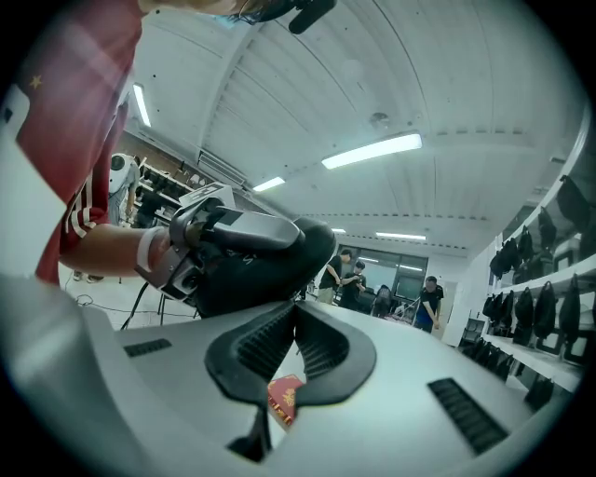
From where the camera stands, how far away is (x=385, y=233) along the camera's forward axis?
124.02 inches

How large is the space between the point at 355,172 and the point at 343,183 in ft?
1.40

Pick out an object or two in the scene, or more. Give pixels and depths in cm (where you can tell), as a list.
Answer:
- case (271, 271): 10.3 cm
- red booklet (285, 396)

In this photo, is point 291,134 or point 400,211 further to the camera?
point 400,211

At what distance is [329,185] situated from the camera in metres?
2.81

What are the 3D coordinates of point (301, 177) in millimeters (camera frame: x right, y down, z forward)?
(80, -1183, 2877)

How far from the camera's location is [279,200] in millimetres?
4560

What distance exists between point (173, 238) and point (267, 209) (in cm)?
471.8

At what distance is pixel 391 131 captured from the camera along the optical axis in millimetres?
1240

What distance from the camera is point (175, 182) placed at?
254.4 cm

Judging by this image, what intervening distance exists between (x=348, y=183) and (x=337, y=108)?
142.2 cm

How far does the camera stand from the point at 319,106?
1.30 meters

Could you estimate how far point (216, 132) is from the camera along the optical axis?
219.0cm

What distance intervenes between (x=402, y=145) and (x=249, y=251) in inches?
64.75

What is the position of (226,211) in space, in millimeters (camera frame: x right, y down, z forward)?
(-68, -20, 126)

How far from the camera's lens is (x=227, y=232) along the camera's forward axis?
10.8 centimetres

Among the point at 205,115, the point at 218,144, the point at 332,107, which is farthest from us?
the point at 218,144

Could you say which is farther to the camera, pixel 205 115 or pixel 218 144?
pixel 218 144
